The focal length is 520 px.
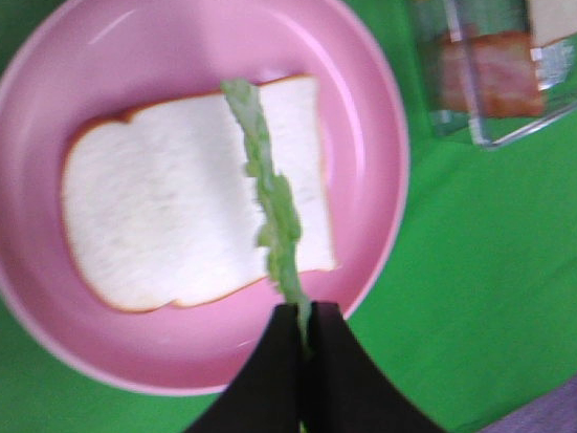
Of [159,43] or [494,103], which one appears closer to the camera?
[159,43]

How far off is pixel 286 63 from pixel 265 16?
2.6cm

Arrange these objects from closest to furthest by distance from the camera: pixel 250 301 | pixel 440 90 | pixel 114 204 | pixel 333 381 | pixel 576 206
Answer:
1. pixel 333 381
2. pixel 114 204
3. pixel 250 301
4. pixel 440 90
5. pixel 576 206

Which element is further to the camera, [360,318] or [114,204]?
[360,318]

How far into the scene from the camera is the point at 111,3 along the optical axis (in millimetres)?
227

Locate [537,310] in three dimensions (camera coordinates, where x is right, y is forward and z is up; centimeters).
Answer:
(19.3, 40.0, -7.3)

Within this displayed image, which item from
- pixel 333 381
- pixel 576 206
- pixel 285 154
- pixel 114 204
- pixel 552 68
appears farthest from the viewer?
pixel 576 206

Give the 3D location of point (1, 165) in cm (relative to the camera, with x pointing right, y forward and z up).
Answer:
(-12.0, 22.1, 2.2)

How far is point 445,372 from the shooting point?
14.51 inches

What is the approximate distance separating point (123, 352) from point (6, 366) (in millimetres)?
54

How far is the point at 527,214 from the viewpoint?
0.381 metres

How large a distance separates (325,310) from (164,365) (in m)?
0.174

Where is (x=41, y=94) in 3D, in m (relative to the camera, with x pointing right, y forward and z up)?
(-0.107, 0.228, 0.053)

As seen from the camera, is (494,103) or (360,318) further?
(360,318)

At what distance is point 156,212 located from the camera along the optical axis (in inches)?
9.73

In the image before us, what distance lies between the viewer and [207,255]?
0.259m

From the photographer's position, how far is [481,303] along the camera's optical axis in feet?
1.229

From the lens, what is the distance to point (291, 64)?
10.92 inches

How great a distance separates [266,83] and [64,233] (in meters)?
0.121

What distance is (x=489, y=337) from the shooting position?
38.2 centimetres

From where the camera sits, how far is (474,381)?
382mm

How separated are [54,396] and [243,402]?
0.222 m

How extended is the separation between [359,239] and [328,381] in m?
0.223
